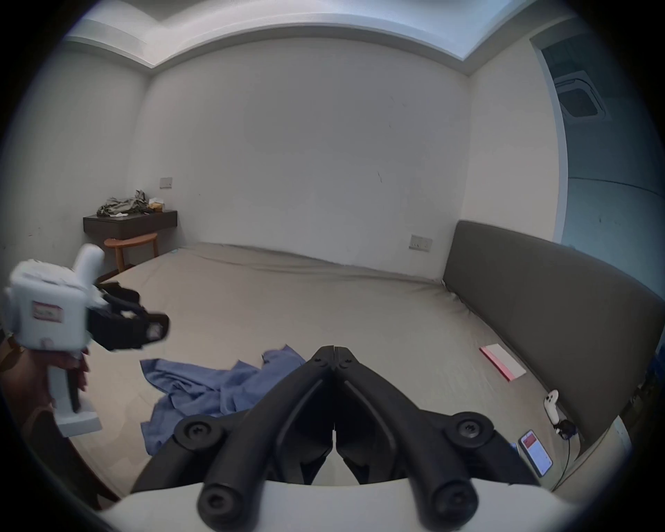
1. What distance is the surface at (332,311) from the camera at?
788 millimeters
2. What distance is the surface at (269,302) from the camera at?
769 millimeters
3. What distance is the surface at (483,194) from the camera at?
1021 millimeters
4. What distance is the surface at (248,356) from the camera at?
475 millimeters
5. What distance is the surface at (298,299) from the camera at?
839 millimeters
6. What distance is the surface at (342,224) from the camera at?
1348 millimeters
